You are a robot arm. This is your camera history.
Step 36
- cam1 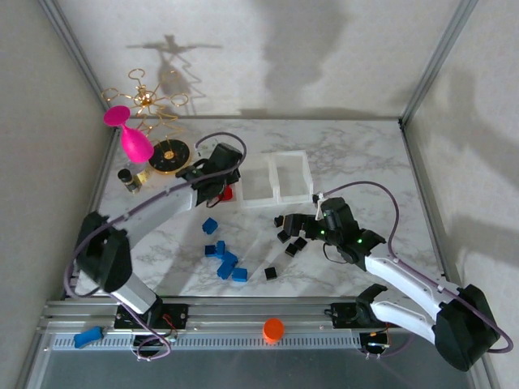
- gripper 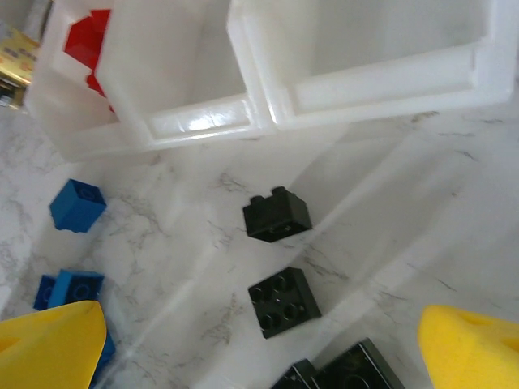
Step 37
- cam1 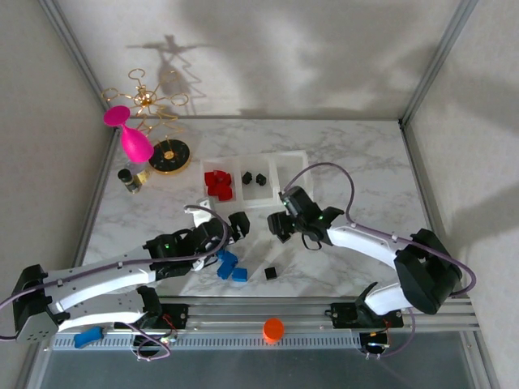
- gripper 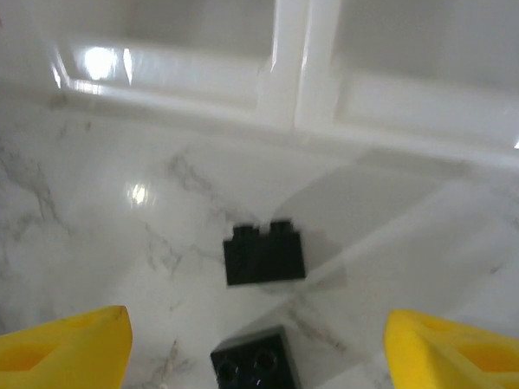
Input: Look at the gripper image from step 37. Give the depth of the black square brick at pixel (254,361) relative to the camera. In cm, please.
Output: 13.8 cm
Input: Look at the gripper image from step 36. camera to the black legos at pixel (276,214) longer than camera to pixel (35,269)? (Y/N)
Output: N
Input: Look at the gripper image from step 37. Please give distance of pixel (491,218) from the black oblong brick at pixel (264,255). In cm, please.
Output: 10.4 cm
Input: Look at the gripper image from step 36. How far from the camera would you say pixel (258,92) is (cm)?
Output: 19.1 cm
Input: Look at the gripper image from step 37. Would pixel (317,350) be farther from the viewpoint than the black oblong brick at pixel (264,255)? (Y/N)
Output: Y
